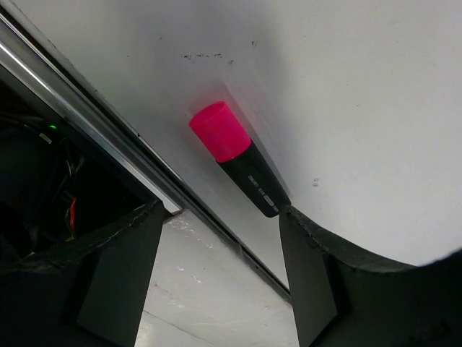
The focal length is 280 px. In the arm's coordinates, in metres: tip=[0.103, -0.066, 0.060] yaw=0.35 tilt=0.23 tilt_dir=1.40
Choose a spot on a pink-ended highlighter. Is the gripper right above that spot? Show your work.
Pink-ended highlighter: pixel (215, 126)
Where the gripper would land: (214, 160)
Offset right in the image ≈ 0.001 m
Offset up in the image ≈ 0.026 m
Image right, in the arm's axes = (cos(yaw), sin(yaw)) = (cos(0.35), sin(0.35)) = (0.939, 0.343)
Image up, in the arm's axes = (-sin(yaw), cos(yaw)) = (-0.343, 0.939)
Move = offset right * image right + offset up * image up = 0.001 * (0.939, 0.343) + 0.026 * (-0.343, 0.939) = (-0.008, 0.025) m
Goal = tip + move = (0.103, -0.066) + (-0.008, 0.025) = (0.095, -0.041) m
Length of the move = sqrt((-0.008)^2 + 0.025^2) = 0.026 m
Lined up (within 0.02 m)? 0.026 >= 0.02, so no
